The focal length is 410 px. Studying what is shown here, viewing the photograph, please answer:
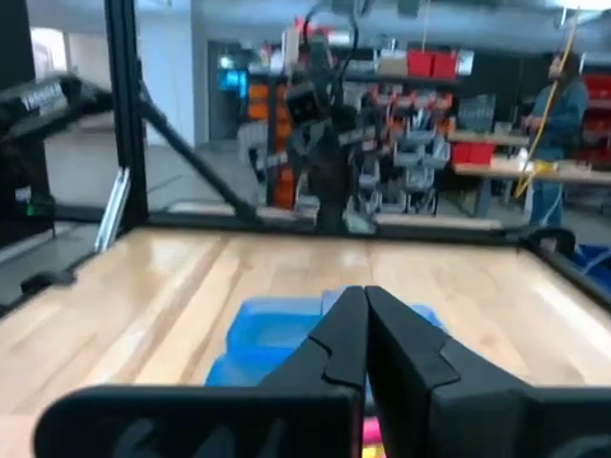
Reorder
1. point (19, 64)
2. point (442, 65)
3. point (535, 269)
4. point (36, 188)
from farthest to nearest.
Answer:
point (19, 64) → point (442, 65) → point (36, 188) → point (535, 269)

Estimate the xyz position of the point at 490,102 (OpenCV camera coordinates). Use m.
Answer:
(1.945, -1.329, 4.236)

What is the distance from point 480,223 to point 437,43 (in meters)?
4.437

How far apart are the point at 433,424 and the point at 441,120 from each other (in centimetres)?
248.3

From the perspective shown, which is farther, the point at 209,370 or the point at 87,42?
the point at 87,42

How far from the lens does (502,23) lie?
4.525 metres

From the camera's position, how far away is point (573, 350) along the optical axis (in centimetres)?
45.1

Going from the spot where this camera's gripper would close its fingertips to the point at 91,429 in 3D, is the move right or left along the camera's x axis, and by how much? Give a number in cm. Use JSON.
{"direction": "left", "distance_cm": 3.3}

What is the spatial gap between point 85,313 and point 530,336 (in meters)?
0.517

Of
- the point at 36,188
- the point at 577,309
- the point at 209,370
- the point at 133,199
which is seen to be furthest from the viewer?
the point at 36,188

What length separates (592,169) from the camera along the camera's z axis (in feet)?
8.177

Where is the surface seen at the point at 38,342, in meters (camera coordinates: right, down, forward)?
(-0.267, 0.114, 0.421)

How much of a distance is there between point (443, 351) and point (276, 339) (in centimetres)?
38.7

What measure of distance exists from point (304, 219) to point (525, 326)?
0.442 m

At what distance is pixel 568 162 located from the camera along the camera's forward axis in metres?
2.613

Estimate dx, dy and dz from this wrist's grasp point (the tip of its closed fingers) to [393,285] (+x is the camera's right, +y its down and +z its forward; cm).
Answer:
(11.3, 6.3, 48.4)

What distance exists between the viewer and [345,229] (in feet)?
2.529

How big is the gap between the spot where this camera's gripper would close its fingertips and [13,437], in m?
0.333

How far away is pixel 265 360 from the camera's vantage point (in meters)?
0.383

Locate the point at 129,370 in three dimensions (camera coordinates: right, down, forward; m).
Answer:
(-0.163, 0.131, 0.386)

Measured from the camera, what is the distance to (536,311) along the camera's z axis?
536 mm

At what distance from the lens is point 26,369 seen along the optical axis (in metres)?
0.381

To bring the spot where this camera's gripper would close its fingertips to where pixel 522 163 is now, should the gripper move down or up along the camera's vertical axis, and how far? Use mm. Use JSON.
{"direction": "up", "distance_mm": 417}

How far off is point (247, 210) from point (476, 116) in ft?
13.603

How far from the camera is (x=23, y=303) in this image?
1.620ft

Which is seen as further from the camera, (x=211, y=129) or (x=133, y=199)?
(x=211, y=129)

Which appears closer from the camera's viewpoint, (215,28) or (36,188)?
(36,188)
